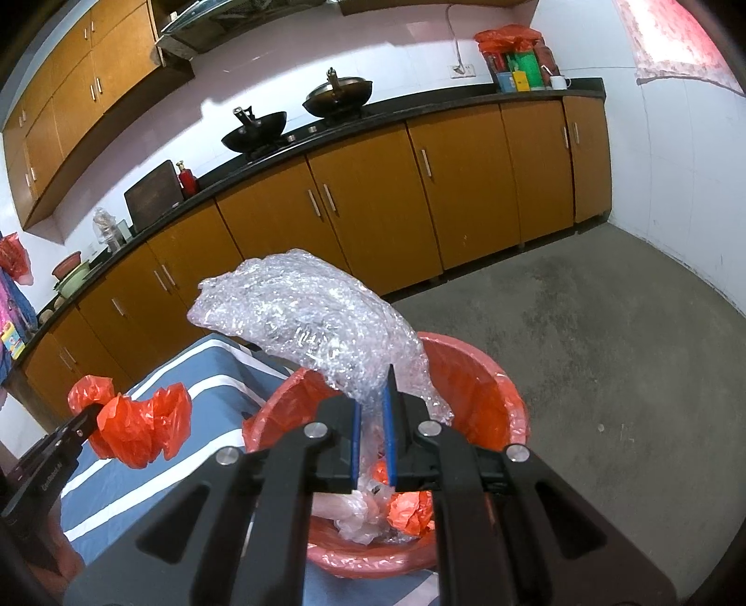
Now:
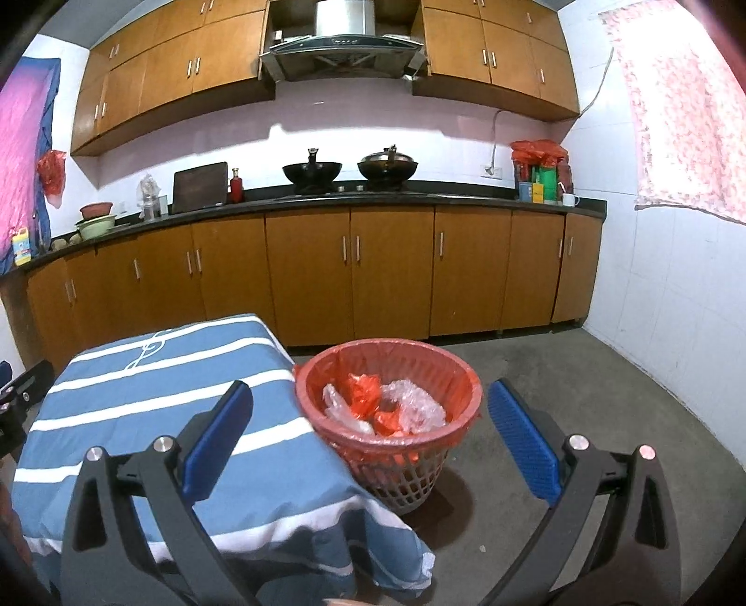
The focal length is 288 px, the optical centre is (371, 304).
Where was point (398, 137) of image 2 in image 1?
[343, 62]
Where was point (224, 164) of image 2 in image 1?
[167, 163]
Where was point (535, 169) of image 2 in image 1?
[510, 57]
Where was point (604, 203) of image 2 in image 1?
[600, 80]
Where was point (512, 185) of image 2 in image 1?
[489, 80]
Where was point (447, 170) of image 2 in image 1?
[411, 81]
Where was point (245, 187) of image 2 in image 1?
[197, 175]
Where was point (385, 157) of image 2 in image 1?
[330, 86]
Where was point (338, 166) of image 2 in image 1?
[281, 115]
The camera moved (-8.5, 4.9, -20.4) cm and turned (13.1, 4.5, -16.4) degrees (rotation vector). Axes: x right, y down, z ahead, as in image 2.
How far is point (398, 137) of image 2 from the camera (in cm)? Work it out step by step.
In image 1: (343, 62)
Lens distortion: too large to triangulate
Estimated depth ~ 157.3 cm
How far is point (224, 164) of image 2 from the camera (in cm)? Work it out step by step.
In image 1: (167, 163)
Lens distortion: too large to triangulate
Estimated depth ~ 149.8 cm
